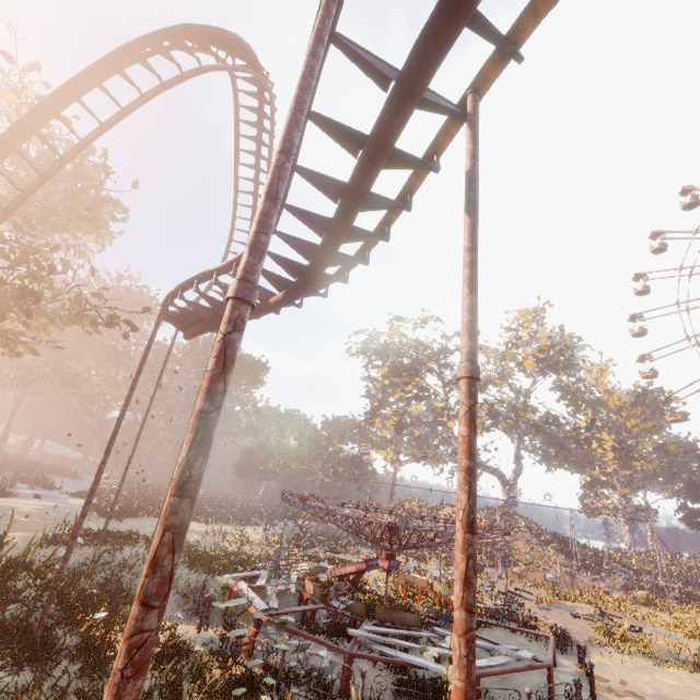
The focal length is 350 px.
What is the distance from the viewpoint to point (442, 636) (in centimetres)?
1077

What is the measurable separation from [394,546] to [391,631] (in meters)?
4.18

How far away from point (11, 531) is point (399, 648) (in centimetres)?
1756

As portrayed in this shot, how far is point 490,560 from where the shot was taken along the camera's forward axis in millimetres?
34469

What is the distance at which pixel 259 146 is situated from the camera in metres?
21.7

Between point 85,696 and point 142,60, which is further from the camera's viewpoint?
point 142,60

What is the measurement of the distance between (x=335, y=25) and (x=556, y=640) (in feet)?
65.6

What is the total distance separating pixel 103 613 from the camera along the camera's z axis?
1016cm

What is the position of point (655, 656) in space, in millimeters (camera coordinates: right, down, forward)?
(12310, 12354, 14094)

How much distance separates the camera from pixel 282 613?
35.6 feet

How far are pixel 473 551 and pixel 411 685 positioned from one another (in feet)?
32.0

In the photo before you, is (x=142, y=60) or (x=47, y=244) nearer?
(x=142, y=60)

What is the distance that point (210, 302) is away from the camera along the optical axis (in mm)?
9930

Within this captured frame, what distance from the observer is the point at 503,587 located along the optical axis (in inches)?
984

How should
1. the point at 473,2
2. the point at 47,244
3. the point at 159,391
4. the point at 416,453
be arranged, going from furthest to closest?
the point at 159,391, the point at 416,453, the point at 47,244, the point at 473,2

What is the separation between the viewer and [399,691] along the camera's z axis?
31.4 feet

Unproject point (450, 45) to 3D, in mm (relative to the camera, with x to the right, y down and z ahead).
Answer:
(1013, -3083, 3543)

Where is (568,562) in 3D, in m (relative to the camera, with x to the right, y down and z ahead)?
(21.68, 21.14, 34.78)

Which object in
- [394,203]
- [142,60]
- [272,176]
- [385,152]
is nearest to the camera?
[272,176]

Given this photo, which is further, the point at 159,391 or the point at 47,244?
the point at 159,391

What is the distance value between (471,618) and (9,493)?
33.5 metres

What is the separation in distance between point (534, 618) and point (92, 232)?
29.2 meters

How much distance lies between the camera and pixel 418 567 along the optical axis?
26578mm
